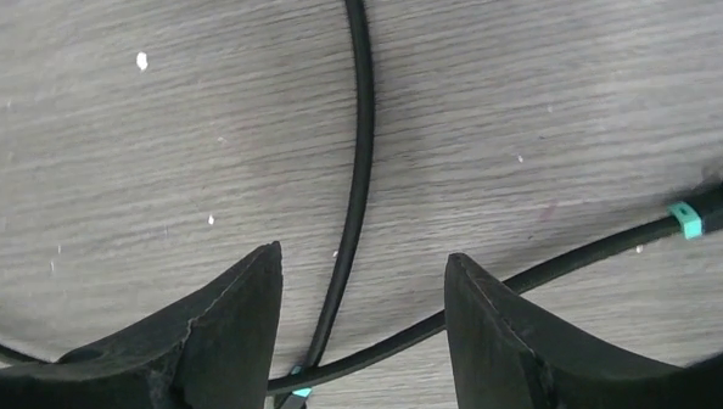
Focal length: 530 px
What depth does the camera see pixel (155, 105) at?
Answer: ~18.8 centimeters
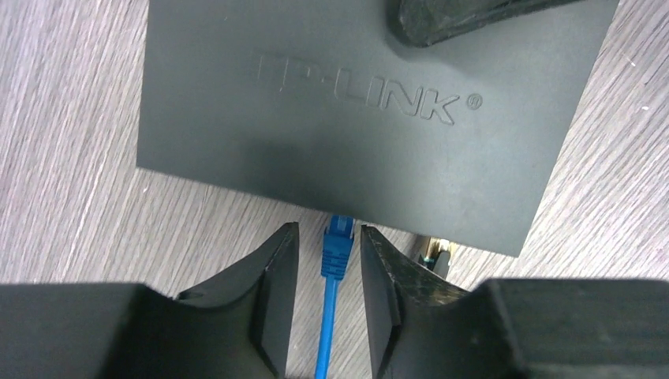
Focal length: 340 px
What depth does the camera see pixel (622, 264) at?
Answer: ~15.6 centimeters
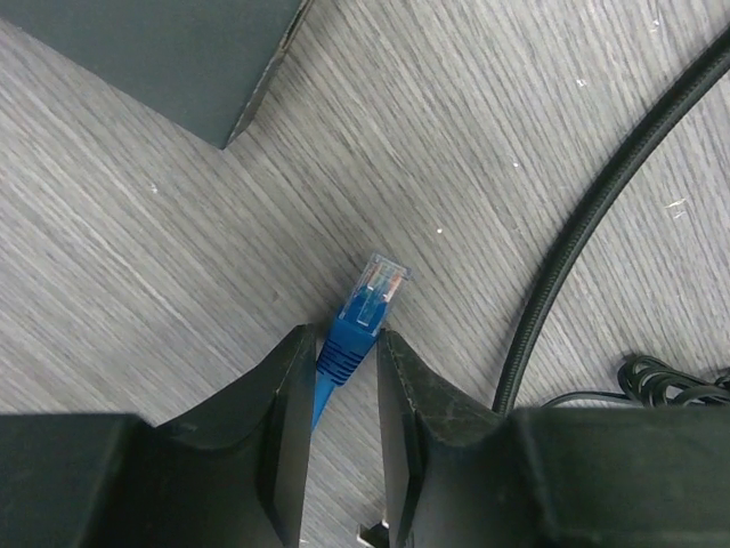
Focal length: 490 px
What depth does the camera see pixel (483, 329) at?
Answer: ~15.2 centimeters
